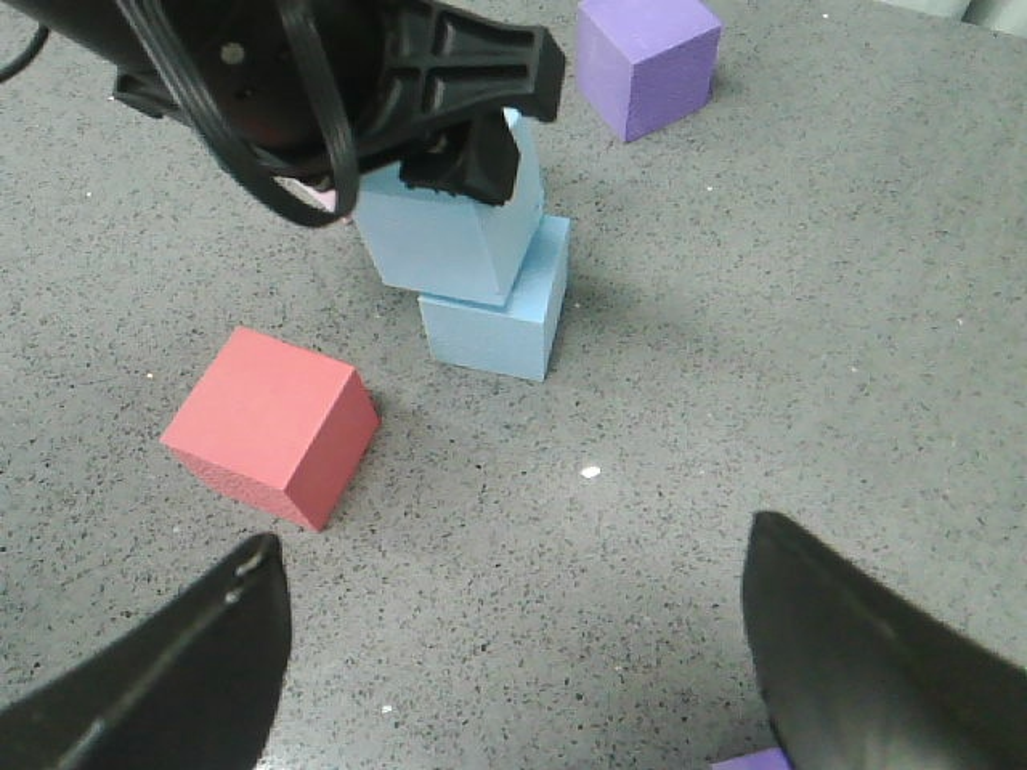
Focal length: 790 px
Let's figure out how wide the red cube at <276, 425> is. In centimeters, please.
8.1

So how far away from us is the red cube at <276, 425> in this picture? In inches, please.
13.1

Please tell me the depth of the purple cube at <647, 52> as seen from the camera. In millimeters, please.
433

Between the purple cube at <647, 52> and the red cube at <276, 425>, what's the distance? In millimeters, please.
280

